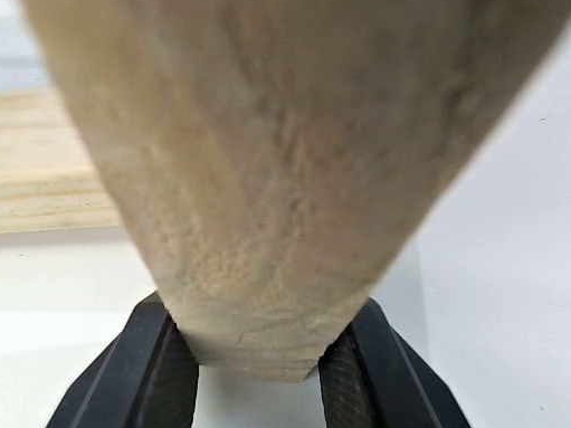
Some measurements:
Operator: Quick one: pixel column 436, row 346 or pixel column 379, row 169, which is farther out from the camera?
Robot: pixel column 436, row 346
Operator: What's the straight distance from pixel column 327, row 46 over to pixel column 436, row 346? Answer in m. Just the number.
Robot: 0.09
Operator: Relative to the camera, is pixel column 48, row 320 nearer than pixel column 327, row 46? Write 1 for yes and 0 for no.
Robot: 0
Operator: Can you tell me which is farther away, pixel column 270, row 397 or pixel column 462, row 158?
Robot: pixel column 270, row 397
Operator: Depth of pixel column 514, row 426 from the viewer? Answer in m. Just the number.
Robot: 0.09
